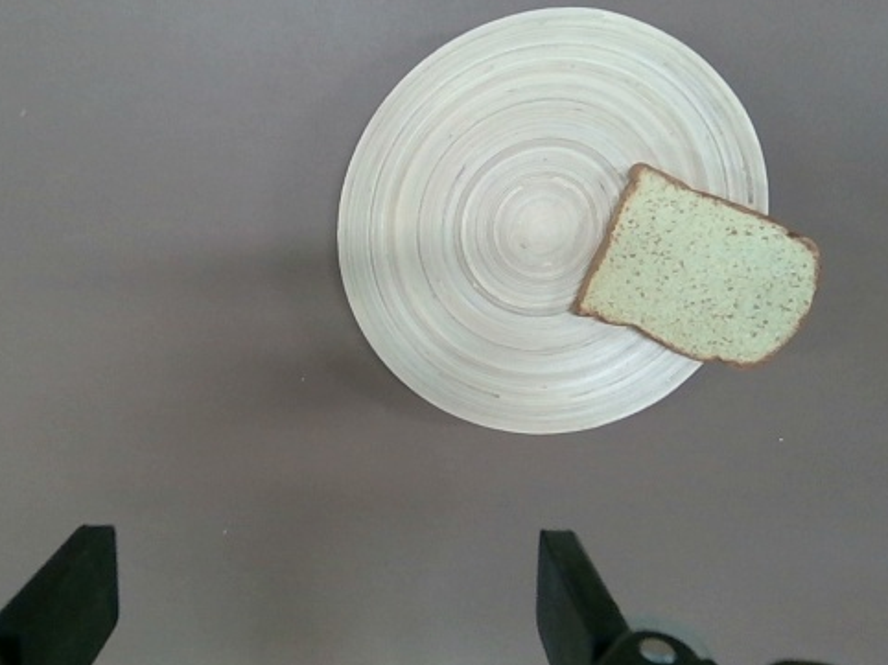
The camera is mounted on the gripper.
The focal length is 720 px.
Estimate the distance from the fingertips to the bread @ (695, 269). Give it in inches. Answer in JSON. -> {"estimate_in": 16}
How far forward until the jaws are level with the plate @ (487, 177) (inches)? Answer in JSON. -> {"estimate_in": 14}
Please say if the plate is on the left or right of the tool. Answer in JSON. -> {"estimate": "right"}
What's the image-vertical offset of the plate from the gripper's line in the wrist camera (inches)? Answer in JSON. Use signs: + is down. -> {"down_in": -4}
